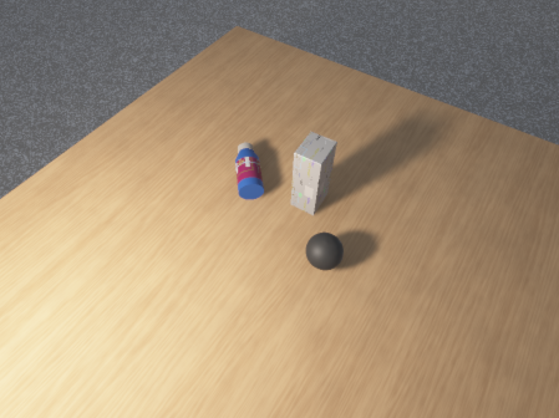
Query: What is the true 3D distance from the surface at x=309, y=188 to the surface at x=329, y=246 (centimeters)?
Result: 10.0 centimetres
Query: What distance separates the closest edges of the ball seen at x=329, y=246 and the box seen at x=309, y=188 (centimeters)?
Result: 5.4 centimetres
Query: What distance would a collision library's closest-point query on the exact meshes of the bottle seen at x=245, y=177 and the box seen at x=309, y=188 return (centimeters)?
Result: 4.8 centimetres
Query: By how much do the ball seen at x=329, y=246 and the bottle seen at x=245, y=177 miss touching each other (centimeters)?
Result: 12.2 centimetres
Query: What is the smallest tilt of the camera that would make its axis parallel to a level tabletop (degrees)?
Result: 56°
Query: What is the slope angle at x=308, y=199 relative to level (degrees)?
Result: 90°
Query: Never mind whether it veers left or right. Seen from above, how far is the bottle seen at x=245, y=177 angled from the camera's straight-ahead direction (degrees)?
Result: 10°
